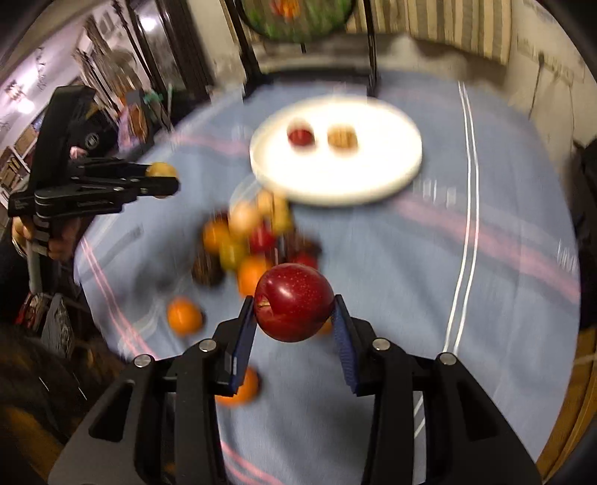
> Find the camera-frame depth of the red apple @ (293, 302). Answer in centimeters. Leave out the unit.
9.7
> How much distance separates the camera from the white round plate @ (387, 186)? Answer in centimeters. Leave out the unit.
23.5
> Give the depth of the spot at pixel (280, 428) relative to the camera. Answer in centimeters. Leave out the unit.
15.5
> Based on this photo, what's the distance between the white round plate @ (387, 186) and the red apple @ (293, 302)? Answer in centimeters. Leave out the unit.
19.4
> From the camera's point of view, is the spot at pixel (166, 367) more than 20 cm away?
Nope
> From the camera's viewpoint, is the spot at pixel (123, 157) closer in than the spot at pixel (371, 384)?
Nope
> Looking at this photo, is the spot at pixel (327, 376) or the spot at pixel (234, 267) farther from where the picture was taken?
spot at pixel (234, 267)
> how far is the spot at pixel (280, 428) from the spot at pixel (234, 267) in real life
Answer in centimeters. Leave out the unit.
16.8
